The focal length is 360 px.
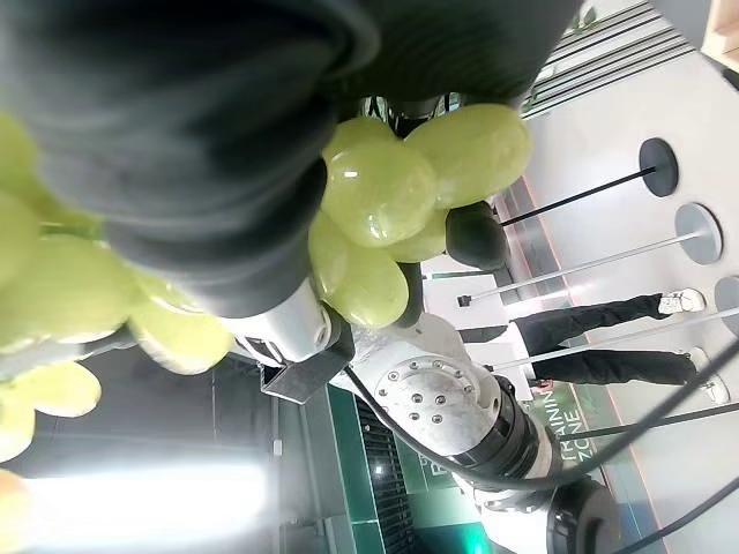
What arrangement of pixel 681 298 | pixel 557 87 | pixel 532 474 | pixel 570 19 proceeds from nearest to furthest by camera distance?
pixel 570 19 < pixel 532 474 < pixel 557 87 < pixel 681 298

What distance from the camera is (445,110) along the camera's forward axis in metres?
0.092

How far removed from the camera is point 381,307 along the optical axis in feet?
0.333

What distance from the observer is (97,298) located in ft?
0.249

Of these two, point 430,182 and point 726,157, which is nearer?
point 430,182

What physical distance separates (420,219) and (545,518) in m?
0.287

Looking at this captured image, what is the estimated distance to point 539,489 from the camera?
0.851ft

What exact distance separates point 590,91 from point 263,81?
1403 millimetres

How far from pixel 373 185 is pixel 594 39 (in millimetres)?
1372

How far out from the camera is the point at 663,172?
1.527 m

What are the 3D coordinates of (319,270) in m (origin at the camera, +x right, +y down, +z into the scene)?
(-0.009, -0.006, 0.092)

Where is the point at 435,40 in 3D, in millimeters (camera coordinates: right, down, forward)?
(15, -45, 65)

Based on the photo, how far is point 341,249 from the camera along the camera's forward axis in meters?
0.093

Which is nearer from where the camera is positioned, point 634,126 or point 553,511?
point 553,511

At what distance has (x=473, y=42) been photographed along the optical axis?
0.066m

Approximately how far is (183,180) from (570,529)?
0.333 metres

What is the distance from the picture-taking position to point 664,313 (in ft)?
5.560

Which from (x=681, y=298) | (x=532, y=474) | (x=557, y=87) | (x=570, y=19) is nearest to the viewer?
(x=570, y=19)

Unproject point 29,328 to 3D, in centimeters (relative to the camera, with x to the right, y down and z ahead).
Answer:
(-6.4, 0.6, 7.1)

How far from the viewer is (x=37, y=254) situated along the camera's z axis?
69 mm

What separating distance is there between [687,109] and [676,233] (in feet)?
1.656

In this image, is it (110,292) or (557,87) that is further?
(557,87)
